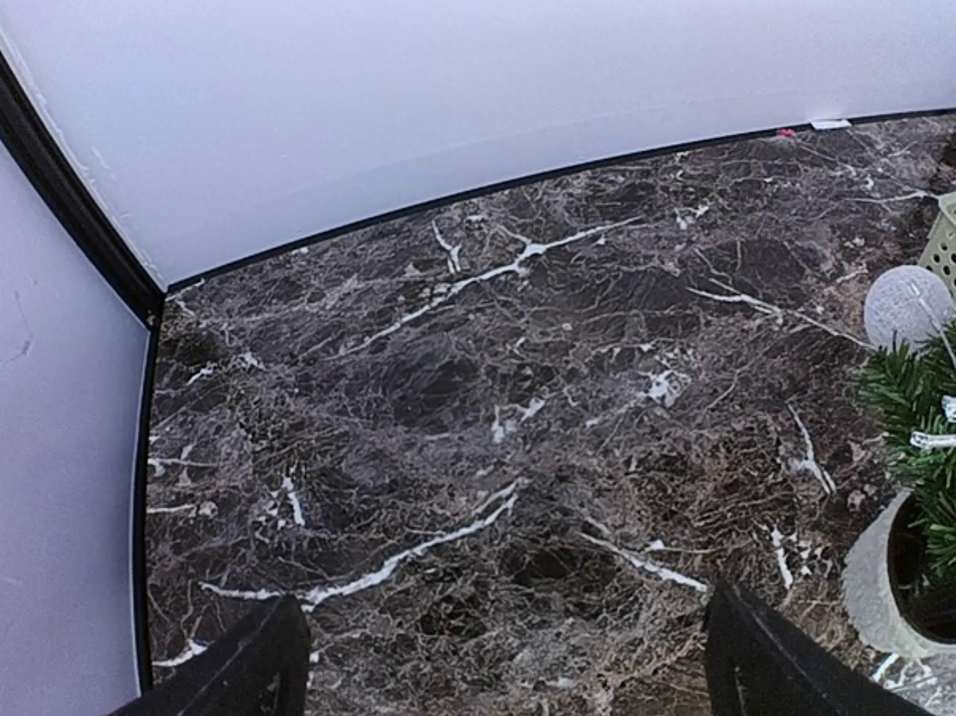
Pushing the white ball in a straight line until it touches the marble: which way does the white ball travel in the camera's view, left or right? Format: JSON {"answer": "left"}
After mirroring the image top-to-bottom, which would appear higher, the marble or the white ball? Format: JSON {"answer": "the marble"}
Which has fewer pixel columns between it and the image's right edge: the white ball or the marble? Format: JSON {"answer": "the white ball"}
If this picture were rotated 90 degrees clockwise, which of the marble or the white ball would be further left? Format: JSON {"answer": "the marble"}
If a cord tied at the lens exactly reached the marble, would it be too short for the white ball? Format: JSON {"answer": "no"}
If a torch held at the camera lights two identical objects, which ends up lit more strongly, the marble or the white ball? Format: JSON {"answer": "the white ball"}
